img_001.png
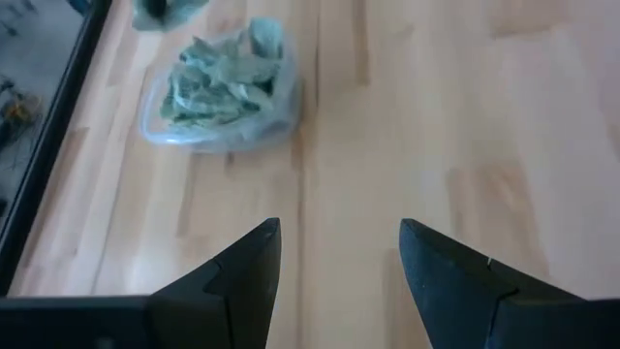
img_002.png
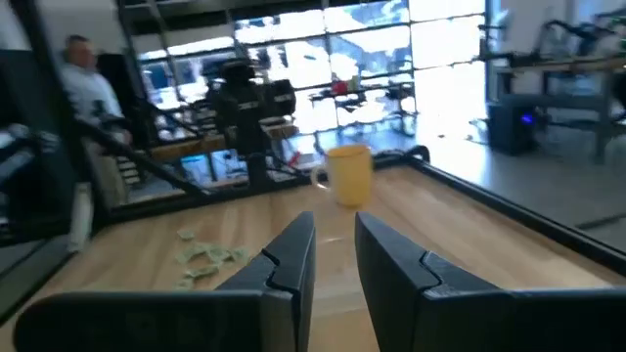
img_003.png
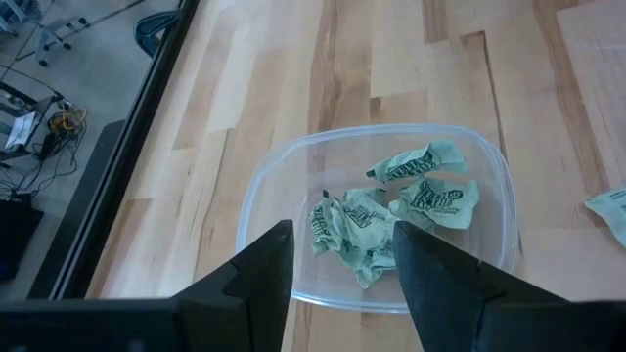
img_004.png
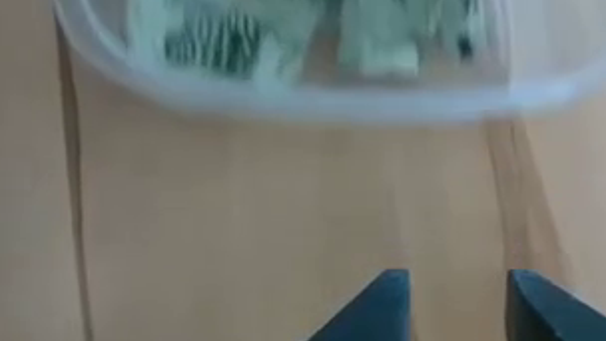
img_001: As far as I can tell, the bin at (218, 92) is 25 centimetres from the camera.
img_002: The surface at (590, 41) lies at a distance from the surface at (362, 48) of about 228 centimetres.
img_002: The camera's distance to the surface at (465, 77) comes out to 425 centimetres.
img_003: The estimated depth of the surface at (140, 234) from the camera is 30 centimetres.
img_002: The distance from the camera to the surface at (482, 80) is 406 centimetres.
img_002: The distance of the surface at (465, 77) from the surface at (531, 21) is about 92 centimetres.
